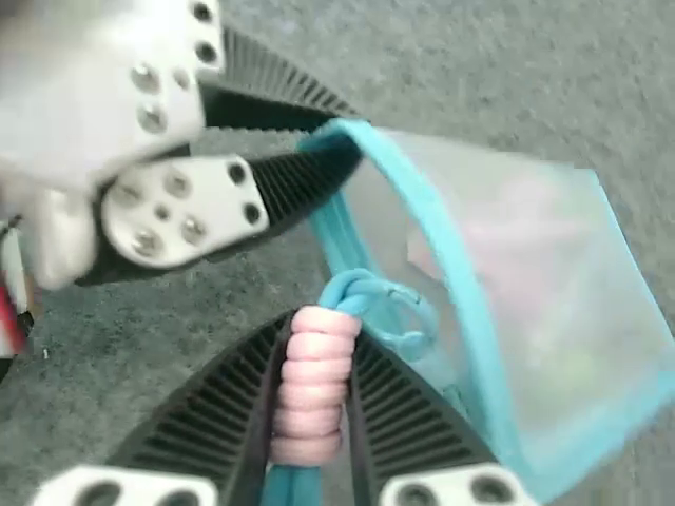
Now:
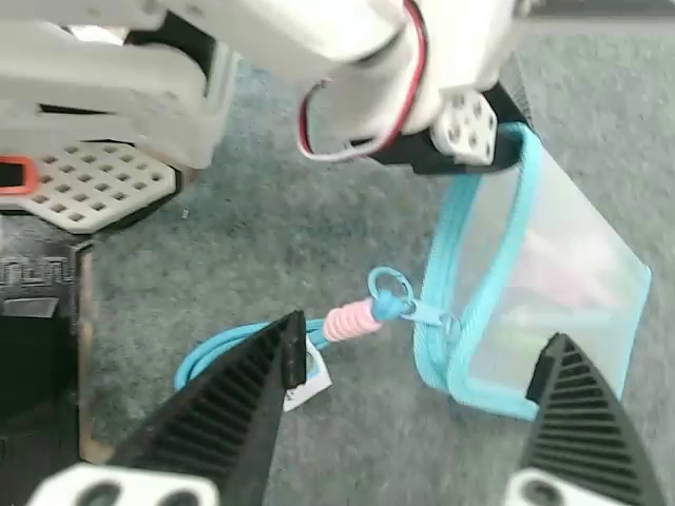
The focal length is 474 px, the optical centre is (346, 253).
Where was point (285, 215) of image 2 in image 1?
[162, 303]
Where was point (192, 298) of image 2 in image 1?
[93, 440]
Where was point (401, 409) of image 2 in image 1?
hidden
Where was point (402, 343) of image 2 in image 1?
hidden
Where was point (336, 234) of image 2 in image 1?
[227, 298]
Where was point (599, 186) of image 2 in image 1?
[512, 107]
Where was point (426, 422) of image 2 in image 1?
hidden
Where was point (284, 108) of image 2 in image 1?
hidden
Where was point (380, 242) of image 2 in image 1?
[283, 285]
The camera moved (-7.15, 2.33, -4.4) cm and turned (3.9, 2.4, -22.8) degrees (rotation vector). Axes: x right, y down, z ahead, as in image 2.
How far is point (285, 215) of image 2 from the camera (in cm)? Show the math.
In image 1: (162, 303)
Lens distortion: small
With the camera's turn undone = (162, 303) rotated by (-3.9, -2.4, 22.8) degrees = (127, 255)
Disparity in x = 127 - 285 = -158 px
Pixels from centre = 127 - 346 = -219 px
Depth = (focal length * move right - pixels from centre * move ahead) / disparity = (474 * (-7.15) - (-219) * (-4.4)) / (-158) = (-3389.1 - 963.6) / (-158) = -4352.7 / (-158) = 27.5 cm
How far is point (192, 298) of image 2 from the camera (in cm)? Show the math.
In image 1: (93, 440)
Lens distortion: small
With the camera's turn undone = (93, 440) rotated by (-3.9, -2.4, 22.8) degrees = (-1, 359)
Disparity in x = -1 - 192 = -193 px
Pixels from centre = -1 - 346 = -347 px
Depth = (focal length * move right - pixels from centre * move ahead) / disparity = (474 * (-7.15) - (-347) * (-4.4)) / (-193) = (-3389.1 - 1526.8) / (-193) = -4915.9 / (-193) = 25.5 cm
